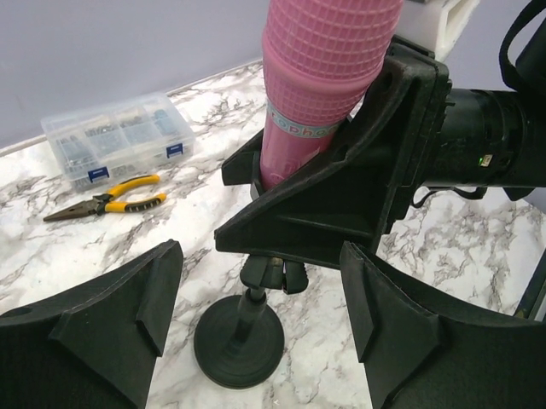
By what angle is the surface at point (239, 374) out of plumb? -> 86°.
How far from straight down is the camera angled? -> 38°.
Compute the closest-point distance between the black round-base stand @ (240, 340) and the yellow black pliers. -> 173 mm.
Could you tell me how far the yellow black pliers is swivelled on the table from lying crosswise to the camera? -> 26°.
